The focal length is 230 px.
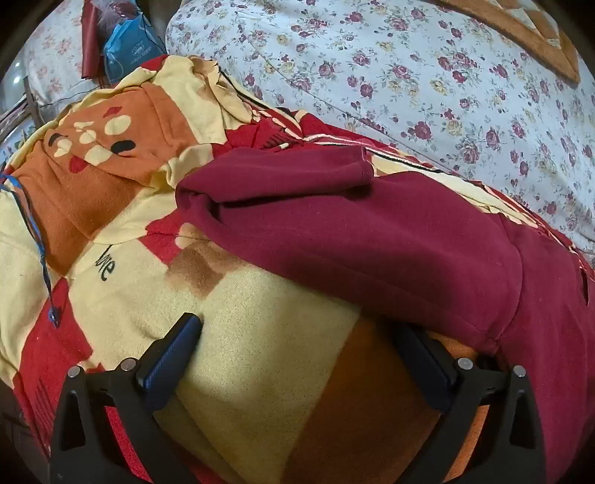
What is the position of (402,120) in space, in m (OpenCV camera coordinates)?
(0.144, -0.177, 0.255)

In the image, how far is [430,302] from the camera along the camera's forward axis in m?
0.09

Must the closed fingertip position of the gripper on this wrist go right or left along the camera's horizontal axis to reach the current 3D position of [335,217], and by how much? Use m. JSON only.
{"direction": "right", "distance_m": 0.022}

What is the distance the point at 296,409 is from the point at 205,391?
38mm

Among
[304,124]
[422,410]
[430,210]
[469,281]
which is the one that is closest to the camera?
[422,410]

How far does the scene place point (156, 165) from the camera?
0.574 ft

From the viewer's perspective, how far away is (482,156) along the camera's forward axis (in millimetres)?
222

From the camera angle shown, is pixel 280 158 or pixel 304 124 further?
pixel 304 124

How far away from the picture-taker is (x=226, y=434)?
6.5cm

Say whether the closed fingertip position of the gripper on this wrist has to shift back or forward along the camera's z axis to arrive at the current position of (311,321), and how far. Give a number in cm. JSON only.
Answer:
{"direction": "back", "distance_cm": 2.8}

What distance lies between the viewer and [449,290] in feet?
0.30

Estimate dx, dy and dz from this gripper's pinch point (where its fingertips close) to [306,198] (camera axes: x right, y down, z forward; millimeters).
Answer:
(6, -67, 11)

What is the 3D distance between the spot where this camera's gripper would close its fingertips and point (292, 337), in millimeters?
34

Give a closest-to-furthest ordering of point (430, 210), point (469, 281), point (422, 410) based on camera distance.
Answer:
point (422, 410) → point (469, 281) → point (430, 210)

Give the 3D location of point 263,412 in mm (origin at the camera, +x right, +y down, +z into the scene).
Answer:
(-14, 65, 74)

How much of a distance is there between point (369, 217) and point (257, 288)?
2.94 inches

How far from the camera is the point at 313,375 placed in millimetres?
87

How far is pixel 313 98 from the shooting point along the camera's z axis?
0.29 metres

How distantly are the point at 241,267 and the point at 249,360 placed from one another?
0.05 m

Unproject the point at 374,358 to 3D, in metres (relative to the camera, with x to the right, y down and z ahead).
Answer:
(0.035, 0.050, 0.093)

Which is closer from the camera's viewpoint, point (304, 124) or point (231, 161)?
point (231, 161)

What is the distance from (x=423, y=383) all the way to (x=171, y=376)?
0.10 metres

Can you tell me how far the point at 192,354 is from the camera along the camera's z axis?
8.7cm

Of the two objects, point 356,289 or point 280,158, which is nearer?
point 356,289

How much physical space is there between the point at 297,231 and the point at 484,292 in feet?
0.35

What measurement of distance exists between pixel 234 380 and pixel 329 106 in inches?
13.43

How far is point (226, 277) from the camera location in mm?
115
